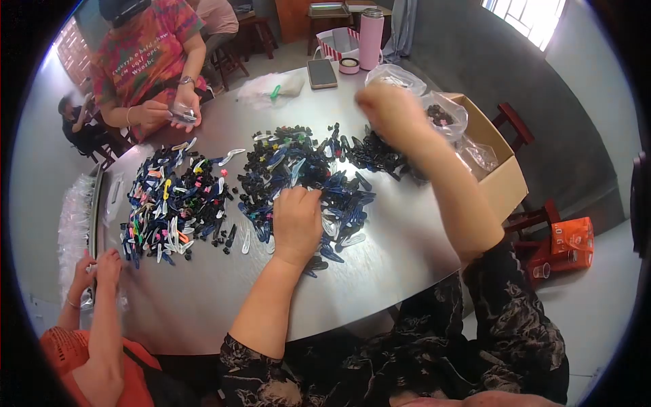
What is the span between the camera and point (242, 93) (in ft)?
1.680

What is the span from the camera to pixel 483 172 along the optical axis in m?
0.619

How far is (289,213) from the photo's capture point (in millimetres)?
315

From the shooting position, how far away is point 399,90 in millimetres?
223

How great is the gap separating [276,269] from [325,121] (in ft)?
1.150

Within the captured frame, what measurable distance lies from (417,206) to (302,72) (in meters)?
0.503

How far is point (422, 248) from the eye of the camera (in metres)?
0.423

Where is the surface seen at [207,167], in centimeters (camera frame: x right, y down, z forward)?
(-28.9, -9.1, 42.6)

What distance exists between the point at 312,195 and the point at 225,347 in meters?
0.295

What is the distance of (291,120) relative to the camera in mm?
467

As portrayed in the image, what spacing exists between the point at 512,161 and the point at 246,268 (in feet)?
2.856

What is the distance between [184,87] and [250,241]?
491 mm

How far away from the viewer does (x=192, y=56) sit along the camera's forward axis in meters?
0.445

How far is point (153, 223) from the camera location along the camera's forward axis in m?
0.346

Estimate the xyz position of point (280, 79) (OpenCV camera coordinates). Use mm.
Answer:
(-144, -367, 512)

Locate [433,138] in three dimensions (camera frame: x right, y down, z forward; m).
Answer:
(0.130, -0.086, 0.231)

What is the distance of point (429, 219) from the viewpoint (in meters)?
0.405

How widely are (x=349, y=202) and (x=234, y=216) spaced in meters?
0.228
